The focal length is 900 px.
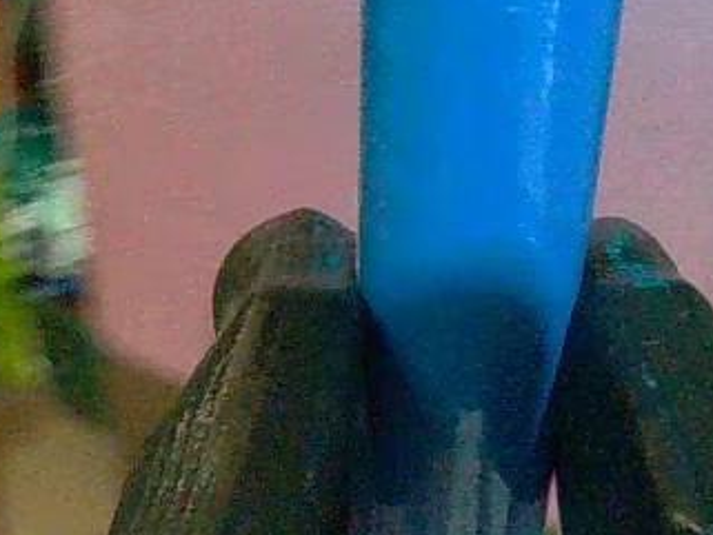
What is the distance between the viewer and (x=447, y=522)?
8.6cm

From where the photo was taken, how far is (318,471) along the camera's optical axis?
0.063 m

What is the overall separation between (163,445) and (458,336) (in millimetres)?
25

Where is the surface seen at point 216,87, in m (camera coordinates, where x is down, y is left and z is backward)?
(-0.102, 0.078, -0.494)

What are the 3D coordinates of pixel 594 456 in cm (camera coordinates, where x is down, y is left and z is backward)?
(1.6, -2.0, -7.5)

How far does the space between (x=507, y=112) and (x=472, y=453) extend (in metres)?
0.032

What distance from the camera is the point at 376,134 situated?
7.2 centimetres

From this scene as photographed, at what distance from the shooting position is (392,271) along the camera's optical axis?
75mm

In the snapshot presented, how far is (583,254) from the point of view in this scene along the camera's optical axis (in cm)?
7.6

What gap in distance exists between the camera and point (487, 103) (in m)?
0.067

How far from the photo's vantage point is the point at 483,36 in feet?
0.214

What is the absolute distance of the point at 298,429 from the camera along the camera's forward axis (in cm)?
6.5

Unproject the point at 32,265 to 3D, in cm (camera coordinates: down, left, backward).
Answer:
(-0.6, 39.8, -110.5)

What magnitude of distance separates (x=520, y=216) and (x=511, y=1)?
0.017 meters

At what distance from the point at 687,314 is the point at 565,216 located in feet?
0.046

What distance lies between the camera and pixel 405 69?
0.224 ft
